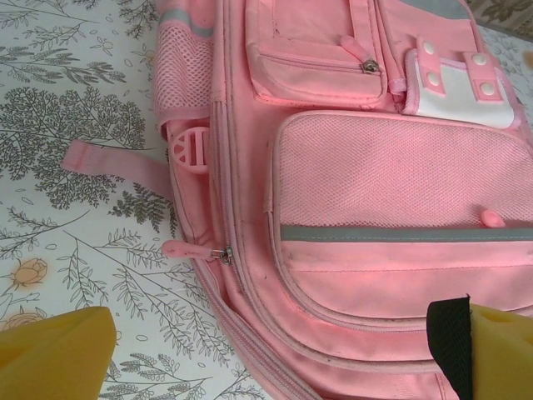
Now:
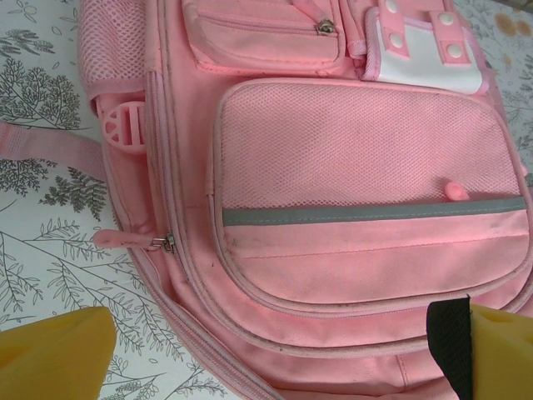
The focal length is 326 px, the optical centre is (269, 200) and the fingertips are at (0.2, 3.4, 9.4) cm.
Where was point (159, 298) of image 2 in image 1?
[218, 305]
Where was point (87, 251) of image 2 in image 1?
[146, 259]
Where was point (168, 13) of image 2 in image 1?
[233, 52]
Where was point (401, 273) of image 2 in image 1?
[443, 293]
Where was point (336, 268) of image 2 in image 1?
[382, 285]
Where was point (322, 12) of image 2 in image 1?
[367, 53]
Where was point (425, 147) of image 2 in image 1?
[462, 176]
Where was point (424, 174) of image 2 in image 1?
[461, 201]
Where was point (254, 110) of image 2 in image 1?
[308, 138]
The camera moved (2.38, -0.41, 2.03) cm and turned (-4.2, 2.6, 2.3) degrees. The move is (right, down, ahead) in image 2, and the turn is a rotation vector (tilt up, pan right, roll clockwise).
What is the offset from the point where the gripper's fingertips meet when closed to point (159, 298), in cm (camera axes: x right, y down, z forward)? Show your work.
Match in image 1: (218, 305)
Lens distortion: small
With the camera's turn undone = (218, 305) rotated by (4.2, -2.6, -2.3) degrees = (208, 282)
Parallax in x = 208 - 159 = 49 px
Pixels from centre = 208 - 269 = -61 px
Depth = (focal length * move right - pixels from centre * move ahead) / parallax = (326 * 2.38 - (-61) * 2.03) / 49 = (775.88 - (-123.83)) / 49 = 899.71 / 49 = 18.4 cm
Right of the camera = (x - centre x) * depth / focal length = (159 - 269) * 18.4 / 326 = -6.2 cm
Down from the camera = (y - centre y) * depth / focal length = (298 - 200) * 18.4 / 326 = 5.5 cm
Offset = (right, down, depth) - fingertips = (-6.2, 5.5, 18.4) - (0.2, 3.4, 9.4) = (-6.4, 2.1, 9.0) cm
Is that point where the fingertips would close? no
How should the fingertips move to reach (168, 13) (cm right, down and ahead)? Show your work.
Match in image 1: (233, 52)
Lens distortion: small
With the camera's turn undone = (233, 52) rotated by (4.2, -2.6, -2.3) degrees = (210, 23)
Parallax in x = 210 - 168 = 42 px
Pixels from centre = 210 - 269 = -59 px
Depth = (focal length * move right - pixels from centre * move ahead) / parallax = (326 * 2.38 - (-59) * 2.03) / 42 = (775.88 - (-119.77)) / 42 = 895.65 / 42 = 21.3 cm
Right of the camera ~ -6.7 cm
Down from the camera ~ -12.4 cm
Offset = (right, down, depth) - fingertips = (-6.7, -12.4, 21.3) - (0.2, 3.4, 9.4) = (-6.9, -15.8, 11.9) cm
Is that point where the fingertips would close? no
